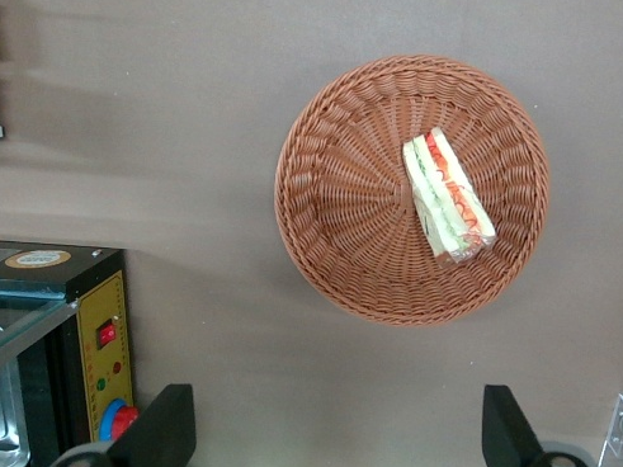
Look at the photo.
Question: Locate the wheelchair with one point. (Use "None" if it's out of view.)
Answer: None

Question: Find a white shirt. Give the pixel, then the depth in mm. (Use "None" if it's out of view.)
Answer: None

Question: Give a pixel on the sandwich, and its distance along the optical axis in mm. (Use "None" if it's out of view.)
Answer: [447, 197], 488 mm

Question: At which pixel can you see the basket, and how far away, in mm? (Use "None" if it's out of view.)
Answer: [338, 178], 564 mm

